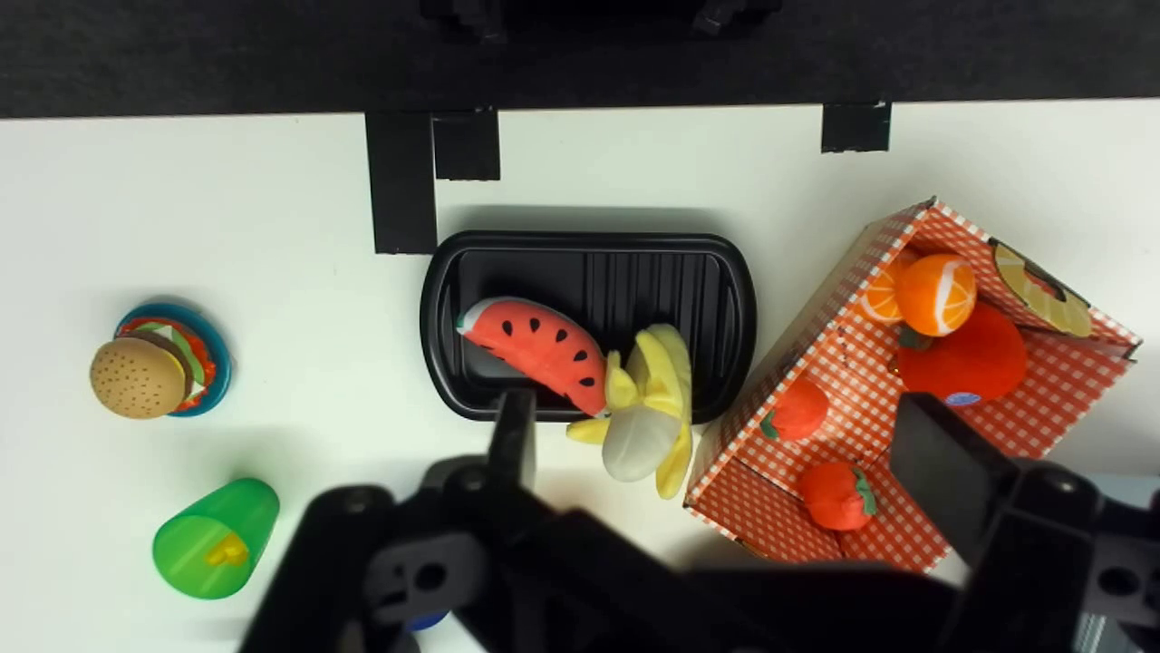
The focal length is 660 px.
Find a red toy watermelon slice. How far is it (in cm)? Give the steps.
Pixel: (529, 336)
Opposite edges: (476, 303), (603, 382)
Apparent size = sqrt((603 - 476)**2 + (382 - 303)**2) = 150 px
Actual size ~ 11.2 cm
Depth = focal length * actual size / apparent size = 660 * 11.2 / 150 = 49.3 cm
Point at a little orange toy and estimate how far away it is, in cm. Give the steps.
Pixel: (836, 491)
Opposite edges: (808, 510), (867, 483)
Apparent size = sqrt((867 - 808)**2 + (510 - 483)**2) = 65 px
Actual size ~ 5.0 cm
Depth = focal length * actual size / apparent size = 660 * 5.0 / 65 = 50.8 cm
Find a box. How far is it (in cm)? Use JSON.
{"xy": [743, 500], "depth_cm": 52.0}
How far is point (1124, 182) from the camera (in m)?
0.50
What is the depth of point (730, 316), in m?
0.51
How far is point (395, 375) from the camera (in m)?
0.56
